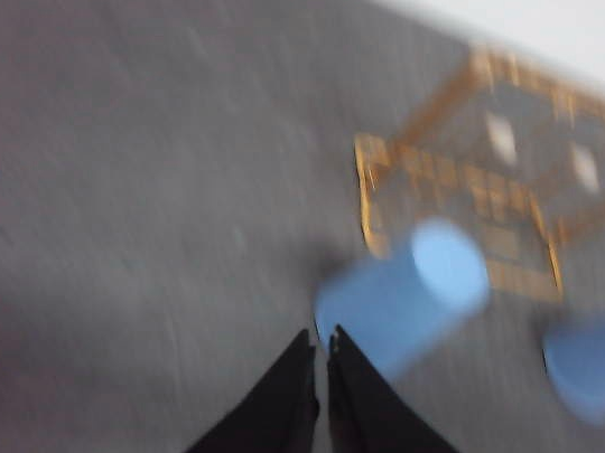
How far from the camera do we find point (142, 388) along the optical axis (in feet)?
1.01

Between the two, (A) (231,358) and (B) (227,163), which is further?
(B) (227,163)

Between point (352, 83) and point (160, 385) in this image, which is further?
point (352, 83)

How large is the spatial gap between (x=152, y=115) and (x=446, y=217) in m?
0.29

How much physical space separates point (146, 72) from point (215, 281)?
0.21 metres

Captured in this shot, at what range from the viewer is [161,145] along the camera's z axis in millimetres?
417

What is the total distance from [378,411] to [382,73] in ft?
1.90

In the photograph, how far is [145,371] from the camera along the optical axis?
31.4 cm

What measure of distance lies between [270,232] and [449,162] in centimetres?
25.7

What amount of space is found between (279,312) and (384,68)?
37.8 cm

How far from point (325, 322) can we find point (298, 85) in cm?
27.0

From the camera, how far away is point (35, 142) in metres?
0.37

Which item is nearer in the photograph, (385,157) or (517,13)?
(385,157)

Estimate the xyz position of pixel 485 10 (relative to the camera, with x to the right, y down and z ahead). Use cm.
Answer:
(26.5, -31.3, 72.8)

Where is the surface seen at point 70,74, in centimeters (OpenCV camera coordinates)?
(-18.7, -12.3, 41.9)

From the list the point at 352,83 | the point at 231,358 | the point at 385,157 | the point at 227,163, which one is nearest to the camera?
the point at 231,358

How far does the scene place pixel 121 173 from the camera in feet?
1.27

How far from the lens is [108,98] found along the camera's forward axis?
0.42m

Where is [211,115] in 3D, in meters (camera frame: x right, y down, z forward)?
(-0.081, -0.099, 0.457)

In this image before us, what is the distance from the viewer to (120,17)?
0.48 metres

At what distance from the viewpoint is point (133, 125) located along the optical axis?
41.7cm

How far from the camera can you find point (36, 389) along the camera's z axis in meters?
0.29

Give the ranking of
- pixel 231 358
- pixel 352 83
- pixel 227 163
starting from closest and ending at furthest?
pixel 231 358 < pixel 227 163 < pixel 352 83
